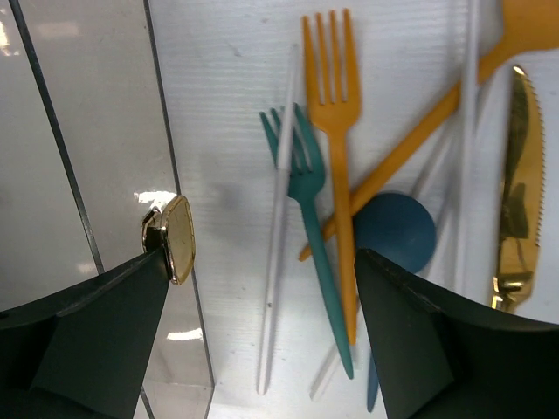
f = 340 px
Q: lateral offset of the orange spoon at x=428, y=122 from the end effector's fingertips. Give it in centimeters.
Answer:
Right: 6.9 centimeters
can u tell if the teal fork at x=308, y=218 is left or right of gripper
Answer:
Right
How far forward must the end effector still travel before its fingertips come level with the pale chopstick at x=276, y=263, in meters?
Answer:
0.020 meters
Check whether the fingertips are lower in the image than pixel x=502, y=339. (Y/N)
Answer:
N
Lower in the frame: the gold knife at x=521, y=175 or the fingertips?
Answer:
The fingertips
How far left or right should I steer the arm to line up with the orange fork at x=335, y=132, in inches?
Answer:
Right: 1.2 inches
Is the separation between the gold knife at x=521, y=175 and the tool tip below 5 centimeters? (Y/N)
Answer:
N
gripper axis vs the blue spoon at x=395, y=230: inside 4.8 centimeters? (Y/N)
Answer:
N
